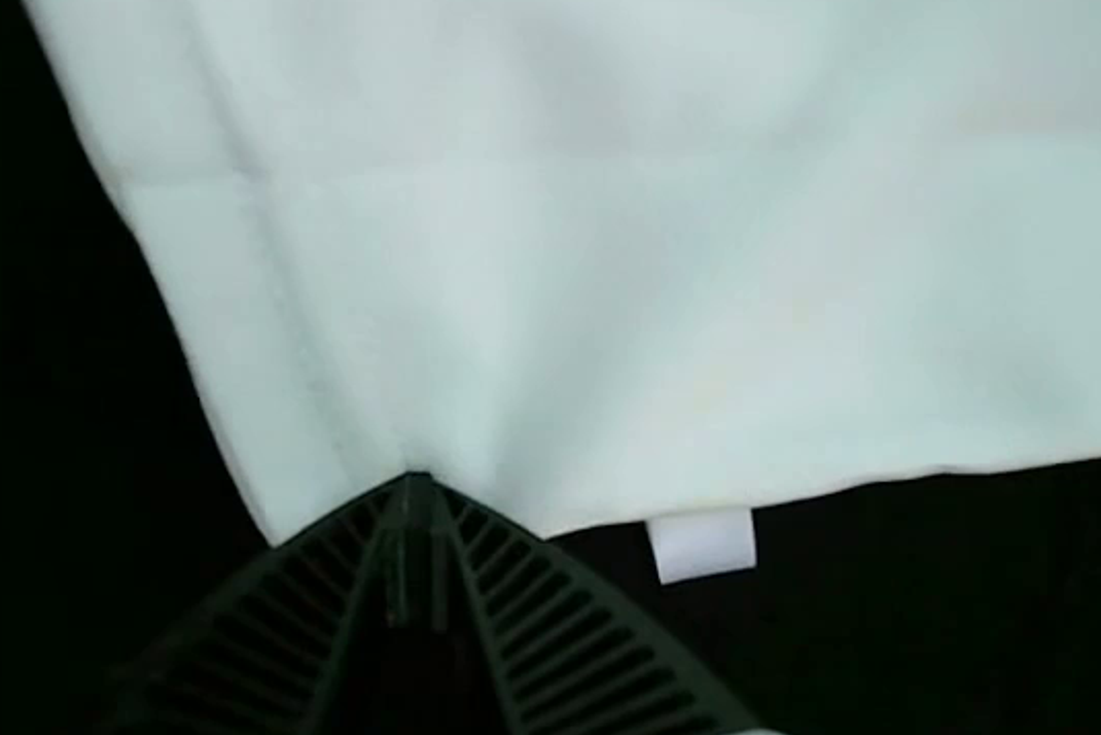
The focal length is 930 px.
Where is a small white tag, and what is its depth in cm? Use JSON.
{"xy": [704, 542], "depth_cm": 16.1}
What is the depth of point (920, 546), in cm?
15.8
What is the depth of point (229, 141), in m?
0.140
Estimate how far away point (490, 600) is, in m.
0.110
